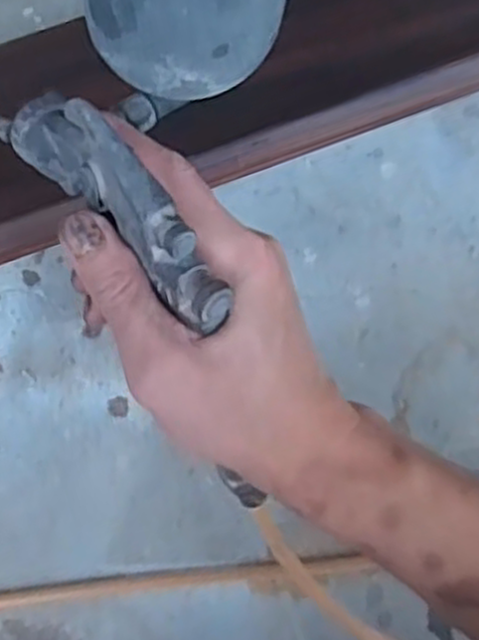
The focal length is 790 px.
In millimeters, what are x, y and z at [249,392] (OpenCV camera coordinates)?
(3, 25, 294)

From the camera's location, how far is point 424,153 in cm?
66.1

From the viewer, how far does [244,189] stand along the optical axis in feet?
2.146

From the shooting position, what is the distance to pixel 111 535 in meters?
0.602

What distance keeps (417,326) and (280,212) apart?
139 millimetres

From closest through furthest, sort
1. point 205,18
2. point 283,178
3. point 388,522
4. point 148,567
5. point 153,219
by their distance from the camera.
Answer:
point 205,18 < point 153,219 < point 388,522 < point 148,567 < point 283,178

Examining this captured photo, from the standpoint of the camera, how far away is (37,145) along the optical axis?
31.5 cm

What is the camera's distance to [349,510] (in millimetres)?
307

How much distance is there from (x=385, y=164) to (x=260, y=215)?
0.376 ft

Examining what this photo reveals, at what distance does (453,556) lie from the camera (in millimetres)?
307

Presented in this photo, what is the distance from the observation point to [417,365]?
0.628 meters

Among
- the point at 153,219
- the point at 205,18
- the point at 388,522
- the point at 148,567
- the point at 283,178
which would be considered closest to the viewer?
the point at 205,18

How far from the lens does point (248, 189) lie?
0.654 metres

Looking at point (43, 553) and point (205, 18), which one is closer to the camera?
point (205, 18)

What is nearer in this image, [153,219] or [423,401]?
[153,219]

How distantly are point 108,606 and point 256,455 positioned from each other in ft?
1.123

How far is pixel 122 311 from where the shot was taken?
29.0 centimetres

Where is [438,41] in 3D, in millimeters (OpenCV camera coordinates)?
(134, -187, 520)

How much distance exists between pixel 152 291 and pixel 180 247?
33 mm

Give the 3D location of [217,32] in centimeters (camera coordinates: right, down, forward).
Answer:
(-0.7, -9.7, 25.5)

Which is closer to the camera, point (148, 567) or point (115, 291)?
point (115, 291)

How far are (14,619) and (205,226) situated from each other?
408mm

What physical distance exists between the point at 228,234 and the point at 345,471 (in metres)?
0.097
